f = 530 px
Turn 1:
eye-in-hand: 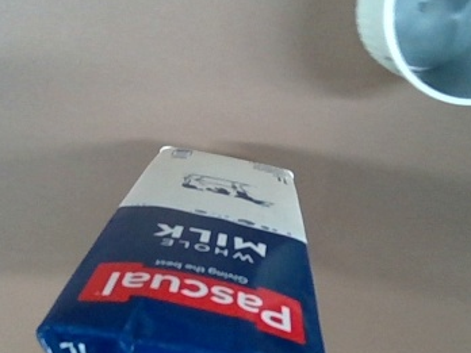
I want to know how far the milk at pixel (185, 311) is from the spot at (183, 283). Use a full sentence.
The straight-line distance between the milk at pixel (185, 311) and the spot at (183, 283) is 1.2cm.
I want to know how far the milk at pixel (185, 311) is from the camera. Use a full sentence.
The camera sees the milk at pixel (185, 311) at a depth of 12.8cm.
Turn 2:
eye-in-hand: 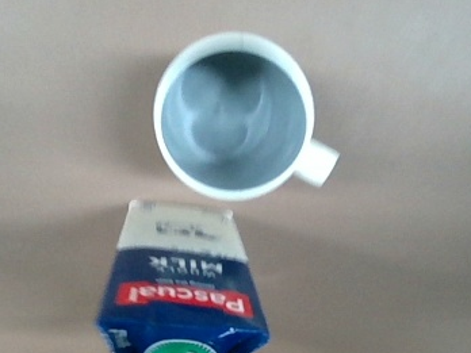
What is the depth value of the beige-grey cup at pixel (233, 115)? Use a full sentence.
The range from the camera to the beige-grey cup at pixel (233, 115) is 36.9cm.
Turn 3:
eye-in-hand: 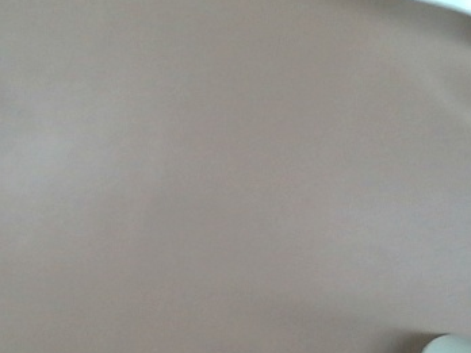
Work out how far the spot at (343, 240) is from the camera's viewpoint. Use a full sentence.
The spot at (343, 240) has a depth from the camera of 66.7cm.
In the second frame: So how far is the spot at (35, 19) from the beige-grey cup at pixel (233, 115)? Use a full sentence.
Measured point to point, the spot at (35, 19) and the beige-grey cup at pixel (233, 115) are 14.4cm apart.
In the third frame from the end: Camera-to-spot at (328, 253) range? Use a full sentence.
The estimated depth of the spot at (328, 253) from the camera is 37.2cm.
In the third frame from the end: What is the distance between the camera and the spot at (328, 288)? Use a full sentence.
The distance between the lens and the spot at (328, 288) is 38.0cm.
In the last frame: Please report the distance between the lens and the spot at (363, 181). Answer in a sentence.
The camera's distance to the spot at (363, 181) comes out to 67.6cm.
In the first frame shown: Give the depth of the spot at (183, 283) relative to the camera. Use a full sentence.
The range from the camera to the spot at (183, 283) is 13.9cm.
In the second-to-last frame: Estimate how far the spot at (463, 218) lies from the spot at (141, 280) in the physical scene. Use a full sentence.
Measured in 3D, the distance from the spot at (141, 280) to the spot at (463, 218) is 27.5cm.
